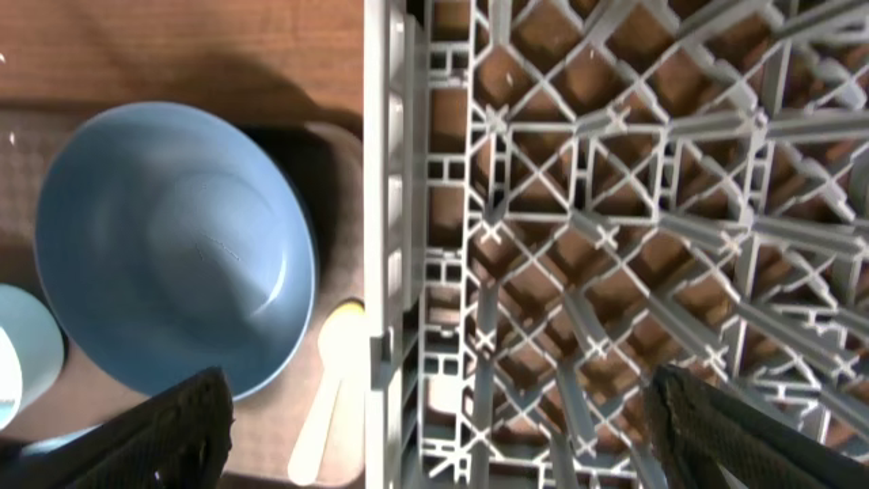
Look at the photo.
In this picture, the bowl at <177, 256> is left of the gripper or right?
Left.
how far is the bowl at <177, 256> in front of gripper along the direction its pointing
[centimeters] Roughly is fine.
23 centimetres.
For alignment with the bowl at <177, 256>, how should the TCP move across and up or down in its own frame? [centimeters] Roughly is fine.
Left by 19 centimetres, down by 8 centimetres.
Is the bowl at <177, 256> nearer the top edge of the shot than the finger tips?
Yes.
